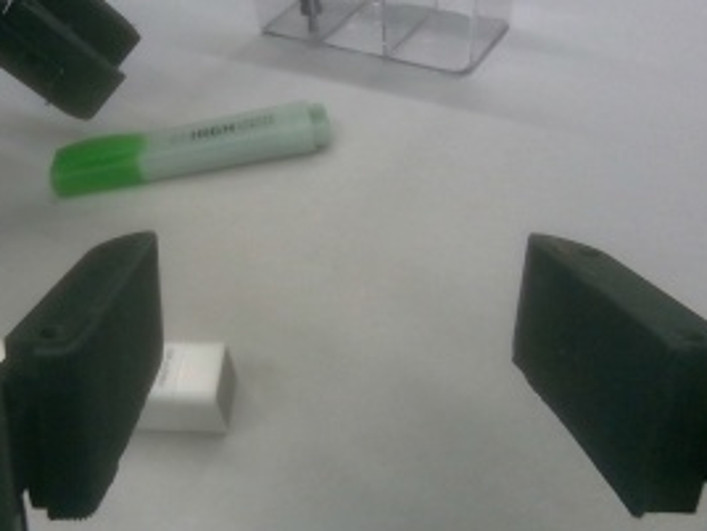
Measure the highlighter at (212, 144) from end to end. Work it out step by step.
Real size ~ 12.1 cm
Edges: (51, 172), (330, 125)
Size in pixels = sqrt((330 - 51)**2 + (172 - 125)**2) = 283 px
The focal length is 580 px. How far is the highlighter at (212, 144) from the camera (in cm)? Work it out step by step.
Depth = focal length * real size / size in pixels = 580 * 12.1 / 283 = 24.8 cm
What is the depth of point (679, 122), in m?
0.228
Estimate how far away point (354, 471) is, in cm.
15.1
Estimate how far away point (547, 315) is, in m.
0.089
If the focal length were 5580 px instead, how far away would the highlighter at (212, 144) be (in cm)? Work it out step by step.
Depth = focal length * real size / size in pixels = 5580 * 12.1 / 283 = 238.6 cm
